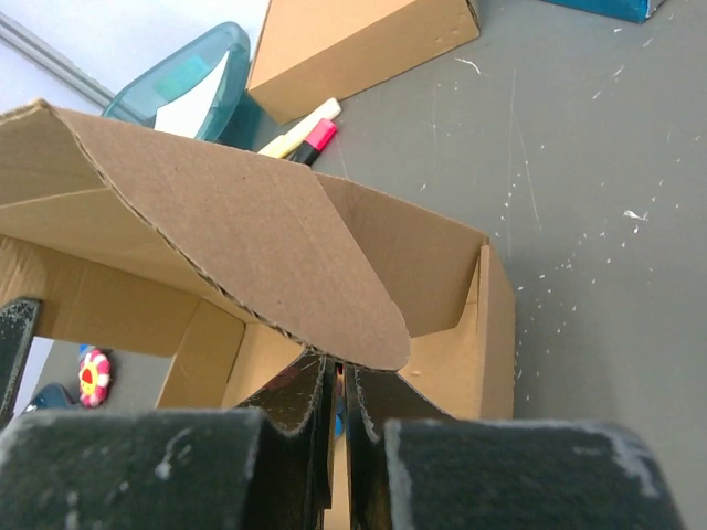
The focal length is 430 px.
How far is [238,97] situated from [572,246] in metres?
0.402

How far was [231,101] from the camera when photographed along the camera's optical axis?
496 mm

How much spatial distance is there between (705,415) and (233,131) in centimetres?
50.6

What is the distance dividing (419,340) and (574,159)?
0.171 meters

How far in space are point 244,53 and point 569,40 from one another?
0.364 m

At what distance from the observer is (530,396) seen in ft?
0.856

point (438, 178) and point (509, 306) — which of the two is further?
point (438, 178)

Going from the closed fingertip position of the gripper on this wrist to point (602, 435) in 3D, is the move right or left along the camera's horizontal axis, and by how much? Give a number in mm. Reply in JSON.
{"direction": "right", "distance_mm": 23}

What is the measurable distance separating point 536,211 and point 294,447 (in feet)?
0.999

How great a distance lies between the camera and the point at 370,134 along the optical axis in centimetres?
44.4

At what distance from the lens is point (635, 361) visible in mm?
238

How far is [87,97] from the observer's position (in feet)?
2.649

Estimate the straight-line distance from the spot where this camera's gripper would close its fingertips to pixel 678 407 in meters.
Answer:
0.192

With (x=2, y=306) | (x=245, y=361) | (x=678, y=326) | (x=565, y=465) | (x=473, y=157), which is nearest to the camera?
(x=565, y=465)

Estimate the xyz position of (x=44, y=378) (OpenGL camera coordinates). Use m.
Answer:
(-0.461, -0.164, -0.640)

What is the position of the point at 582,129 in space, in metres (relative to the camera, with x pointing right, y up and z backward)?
(0.167, 0.101, -0.312)

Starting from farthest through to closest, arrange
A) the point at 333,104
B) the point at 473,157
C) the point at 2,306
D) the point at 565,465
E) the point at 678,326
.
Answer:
the point at 333,104 > the point at 473,157 > the point at 2,306 > the point at 678,326 > the point at 565,465

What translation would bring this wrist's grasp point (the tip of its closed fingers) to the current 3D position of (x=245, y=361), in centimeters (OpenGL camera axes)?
(-9.6, -6.6, -25.1)

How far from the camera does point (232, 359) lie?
40.4 centimetres

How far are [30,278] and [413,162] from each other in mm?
305

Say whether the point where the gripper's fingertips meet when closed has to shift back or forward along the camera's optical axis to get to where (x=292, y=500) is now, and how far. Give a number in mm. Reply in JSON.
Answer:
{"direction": "back", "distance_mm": 101}

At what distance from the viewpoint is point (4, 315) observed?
10.25 inches

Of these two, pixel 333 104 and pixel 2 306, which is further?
pixel 333 104

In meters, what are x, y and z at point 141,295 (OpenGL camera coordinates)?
(-0.160, -0.020, -0.327)

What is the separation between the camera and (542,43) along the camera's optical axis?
36.6 cm

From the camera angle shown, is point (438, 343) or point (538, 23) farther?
point (538, 23)

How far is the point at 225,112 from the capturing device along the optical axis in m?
0.490
